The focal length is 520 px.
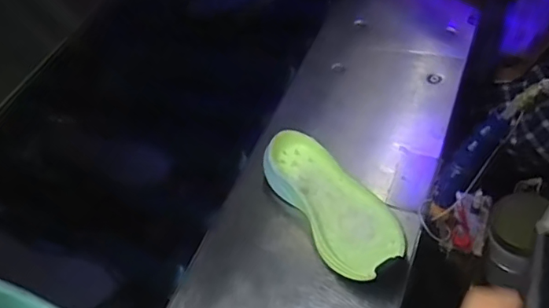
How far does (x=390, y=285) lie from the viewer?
55.5 cm

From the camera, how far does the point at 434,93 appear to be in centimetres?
73.0

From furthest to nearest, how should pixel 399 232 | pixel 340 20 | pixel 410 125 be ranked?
pixel 340 20, pixel 410 125, pixel 399 232

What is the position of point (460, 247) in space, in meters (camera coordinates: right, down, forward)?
(0.220, 0.110, 0.620)

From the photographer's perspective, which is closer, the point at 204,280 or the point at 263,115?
the point at 204,280

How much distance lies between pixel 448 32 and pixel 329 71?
20.3 cm

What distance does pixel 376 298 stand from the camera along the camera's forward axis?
54.4cm

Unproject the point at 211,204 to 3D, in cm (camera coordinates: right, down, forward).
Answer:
(-8.6, 7.0, 72.0)

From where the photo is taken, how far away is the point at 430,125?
0.685 m

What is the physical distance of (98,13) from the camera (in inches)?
41.04

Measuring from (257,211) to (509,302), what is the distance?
1.556ft

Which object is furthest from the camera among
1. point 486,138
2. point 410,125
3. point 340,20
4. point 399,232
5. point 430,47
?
point 340,20

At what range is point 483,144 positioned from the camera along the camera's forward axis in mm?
505

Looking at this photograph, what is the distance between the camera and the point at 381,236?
1.830 feet

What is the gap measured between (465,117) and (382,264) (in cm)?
55.9

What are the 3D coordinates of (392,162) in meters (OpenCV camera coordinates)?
(0.149, 0.010, 0.658)

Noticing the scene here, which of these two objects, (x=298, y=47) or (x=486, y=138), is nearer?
(x=486, y=138)

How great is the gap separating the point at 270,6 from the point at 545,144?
52.3cm

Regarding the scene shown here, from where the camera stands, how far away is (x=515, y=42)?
3.537 feet

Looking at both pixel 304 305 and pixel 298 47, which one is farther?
pixel 298 47

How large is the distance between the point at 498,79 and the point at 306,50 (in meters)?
0.336

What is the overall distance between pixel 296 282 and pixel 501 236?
236 millimetres

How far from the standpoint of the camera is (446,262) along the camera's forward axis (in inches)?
25.55
